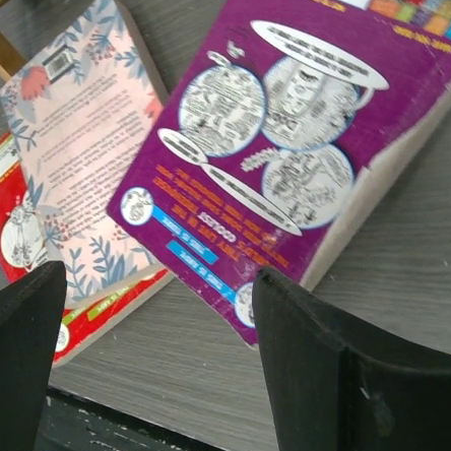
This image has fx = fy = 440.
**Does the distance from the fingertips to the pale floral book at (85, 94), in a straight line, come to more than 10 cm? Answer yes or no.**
yes

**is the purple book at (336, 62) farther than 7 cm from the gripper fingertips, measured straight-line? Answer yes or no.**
yes

